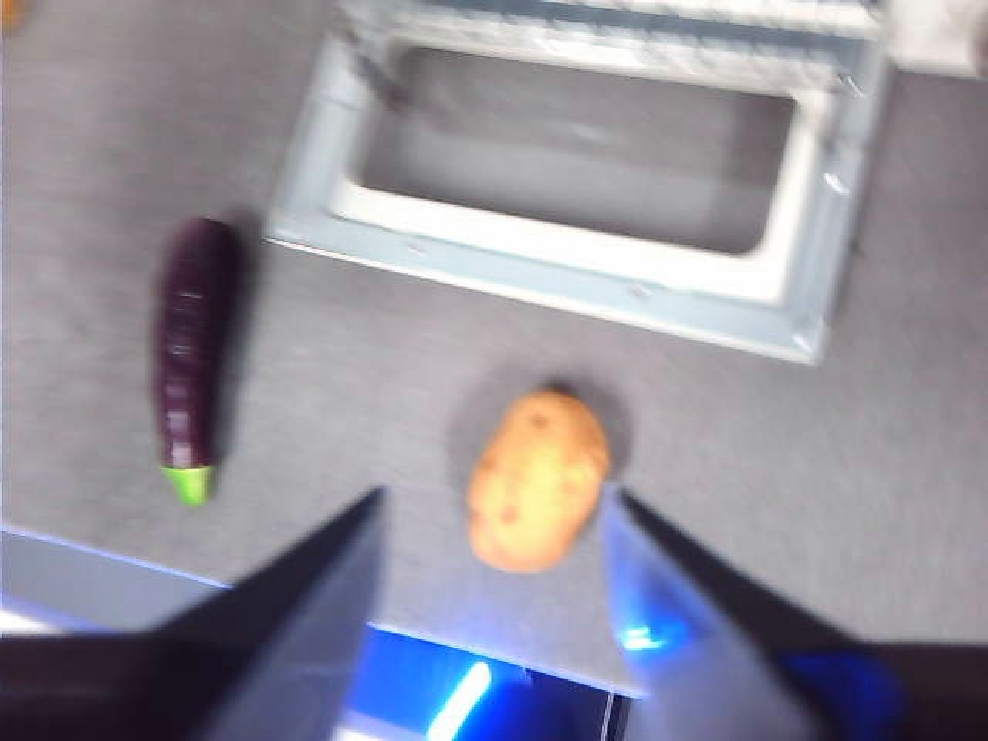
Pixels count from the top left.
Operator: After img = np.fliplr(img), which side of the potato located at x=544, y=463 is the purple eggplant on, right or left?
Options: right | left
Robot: right
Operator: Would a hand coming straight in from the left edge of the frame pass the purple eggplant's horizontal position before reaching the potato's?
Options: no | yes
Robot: yes
